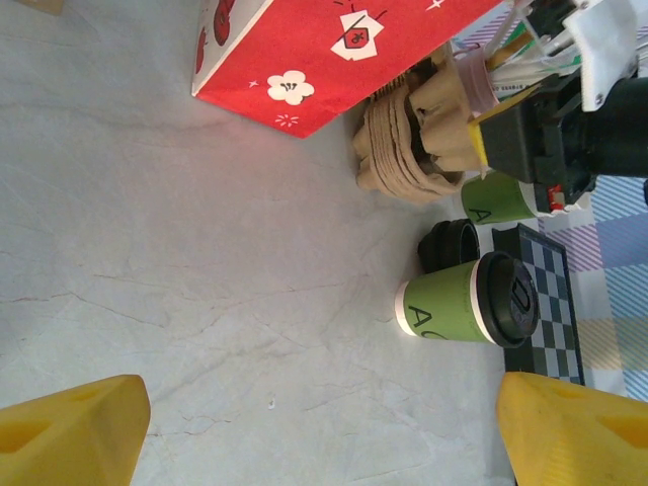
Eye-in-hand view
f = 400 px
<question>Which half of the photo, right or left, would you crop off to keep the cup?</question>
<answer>left</answer>
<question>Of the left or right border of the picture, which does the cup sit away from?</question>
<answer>left</answer>
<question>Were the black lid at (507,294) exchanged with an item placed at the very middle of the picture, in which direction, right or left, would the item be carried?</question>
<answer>right</answer>
